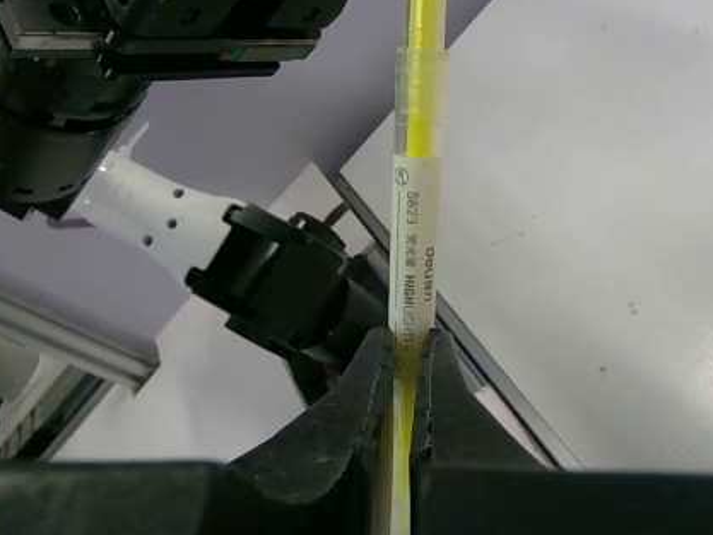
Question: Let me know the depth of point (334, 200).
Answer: That's 668 millimeters.

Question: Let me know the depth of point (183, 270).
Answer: That's 428 millimeters.

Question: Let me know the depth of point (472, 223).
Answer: That's 517 millimeters.

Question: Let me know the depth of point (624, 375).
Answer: That's 359 millimeters.

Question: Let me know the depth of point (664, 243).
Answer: That's 382 millimeters.

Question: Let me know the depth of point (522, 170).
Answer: That's 508 millimeters.

